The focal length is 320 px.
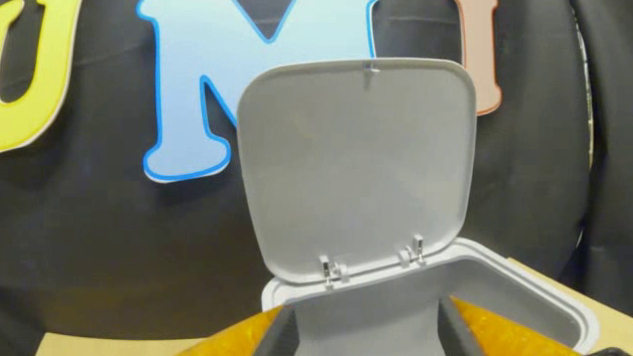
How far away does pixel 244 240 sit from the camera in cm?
49.4

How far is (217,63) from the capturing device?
1.317ft

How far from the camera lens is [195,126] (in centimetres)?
41.6

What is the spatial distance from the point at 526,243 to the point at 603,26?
1.961 ft

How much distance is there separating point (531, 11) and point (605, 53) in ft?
0.70

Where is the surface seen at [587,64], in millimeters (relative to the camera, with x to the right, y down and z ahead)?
(556, -271, 444)

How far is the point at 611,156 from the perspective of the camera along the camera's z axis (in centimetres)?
47.7

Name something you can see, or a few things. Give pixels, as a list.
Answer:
- lid (357,162)

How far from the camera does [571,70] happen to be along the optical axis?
0.45 metres

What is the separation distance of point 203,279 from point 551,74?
0.77 meters

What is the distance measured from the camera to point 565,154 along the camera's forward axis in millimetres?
492

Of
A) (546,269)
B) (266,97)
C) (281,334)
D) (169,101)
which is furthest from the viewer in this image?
(546,269)

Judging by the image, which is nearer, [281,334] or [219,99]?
[281,334]

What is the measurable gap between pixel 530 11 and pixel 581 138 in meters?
0.32

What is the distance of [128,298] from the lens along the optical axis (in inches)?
17.96

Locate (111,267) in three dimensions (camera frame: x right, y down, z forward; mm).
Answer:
(-349, 171, 435)

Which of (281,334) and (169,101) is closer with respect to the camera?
(281,334)

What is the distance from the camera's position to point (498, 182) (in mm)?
501
